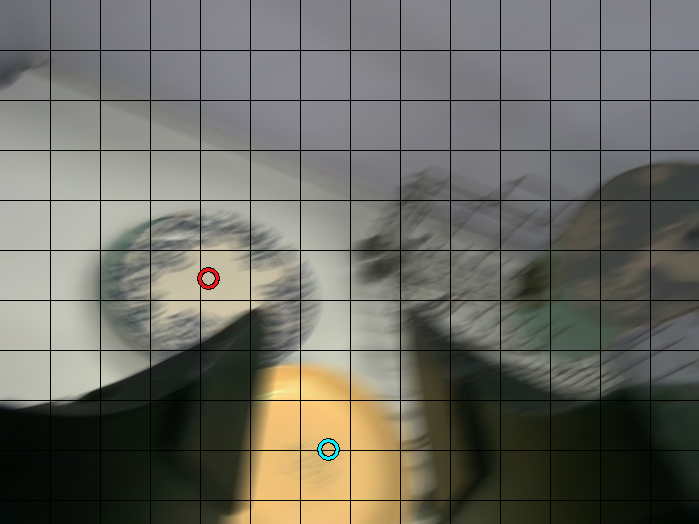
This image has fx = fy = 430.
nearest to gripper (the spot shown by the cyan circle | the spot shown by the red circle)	spot shown by the cyan circle
